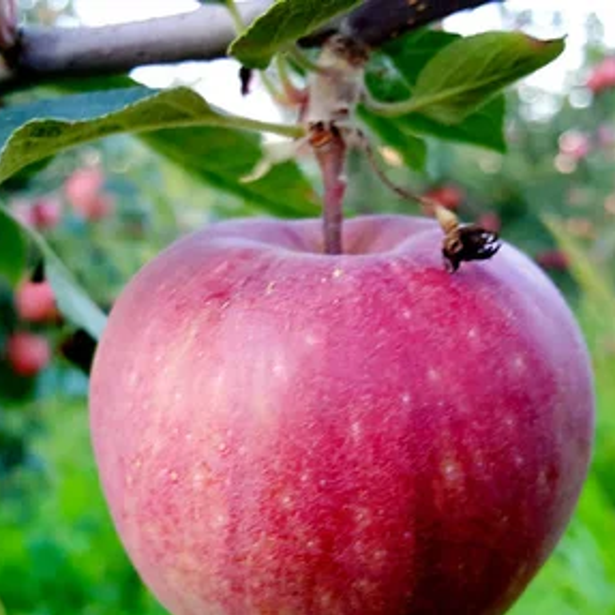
Width across the apple stem, please.
0.3 centimetres
Is the apple stem or is the blurred green leaf at pixel (20, 148) the farther one from the camera?
[A] the apple stem
[B] the blurred green leaf
[A] the apple stem
Range to the ripe red apple at pixel (339, 440)?
[A] 54.6 centimetres
[B] 25.1 centimetres
[B] 25.1 centimetres
